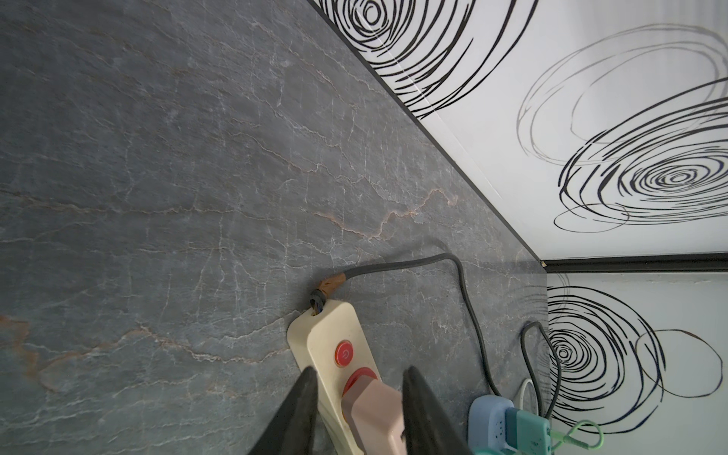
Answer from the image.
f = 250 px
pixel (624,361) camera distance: 22.7 in
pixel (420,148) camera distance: 13.4 in
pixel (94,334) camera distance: 4.9 in
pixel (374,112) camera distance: 11.2 in
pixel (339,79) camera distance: 10.1 in
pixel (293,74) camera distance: 8.6 in
